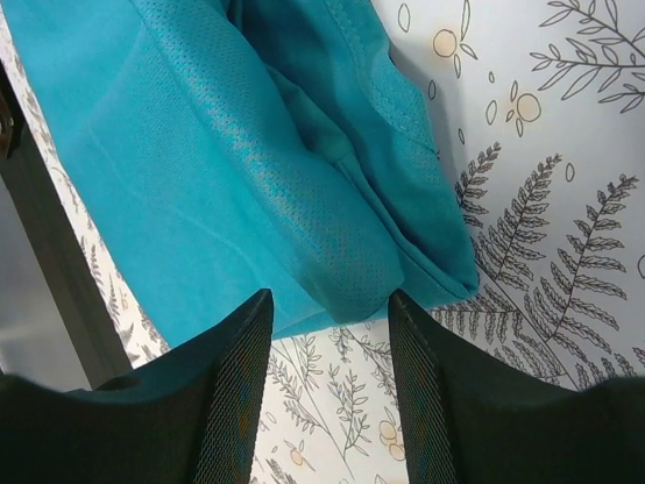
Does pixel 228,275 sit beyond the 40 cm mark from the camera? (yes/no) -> No
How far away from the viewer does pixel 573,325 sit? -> Looks like 13.7 cm.
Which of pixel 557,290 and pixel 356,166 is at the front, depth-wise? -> Pixel 557,290 is nearer the lens.
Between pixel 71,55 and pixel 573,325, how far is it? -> approx 24.4 cm
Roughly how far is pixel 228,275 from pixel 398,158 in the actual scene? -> approx 10.5 cm
